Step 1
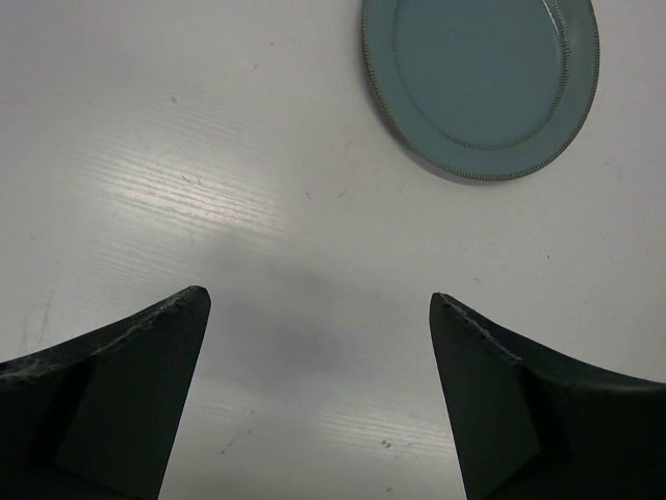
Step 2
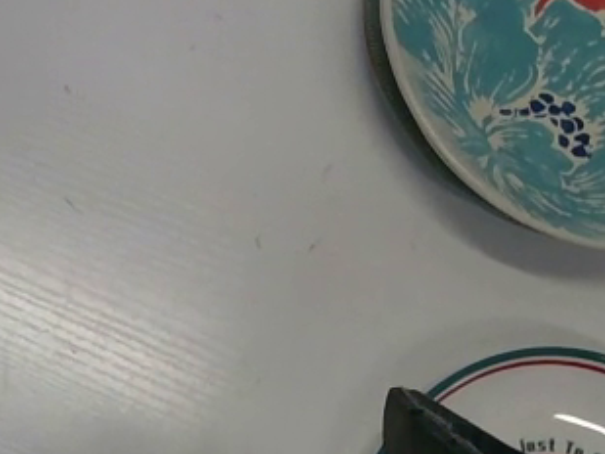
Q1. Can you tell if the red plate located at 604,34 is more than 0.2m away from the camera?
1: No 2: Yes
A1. 2: Yes

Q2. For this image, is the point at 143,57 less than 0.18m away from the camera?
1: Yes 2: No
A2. 2: No

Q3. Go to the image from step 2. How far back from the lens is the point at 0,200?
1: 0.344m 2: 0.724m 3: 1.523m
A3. 1: 0.344m

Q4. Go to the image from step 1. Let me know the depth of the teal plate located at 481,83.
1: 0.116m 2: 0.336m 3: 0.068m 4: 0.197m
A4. 2: 0.336m

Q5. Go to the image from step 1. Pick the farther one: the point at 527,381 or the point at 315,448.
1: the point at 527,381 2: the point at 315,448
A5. 2: the point at 315,448

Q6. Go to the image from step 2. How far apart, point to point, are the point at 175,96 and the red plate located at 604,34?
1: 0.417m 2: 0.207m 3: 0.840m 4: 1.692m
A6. 2: 0.207m

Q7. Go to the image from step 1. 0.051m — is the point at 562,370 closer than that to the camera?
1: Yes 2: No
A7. 2: No

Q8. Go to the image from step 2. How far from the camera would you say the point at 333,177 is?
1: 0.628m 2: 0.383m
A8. 2: 0.383m

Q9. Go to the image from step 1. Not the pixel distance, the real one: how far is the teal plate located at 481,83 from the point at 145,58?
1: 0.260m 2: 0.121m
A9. 1: 0.260m

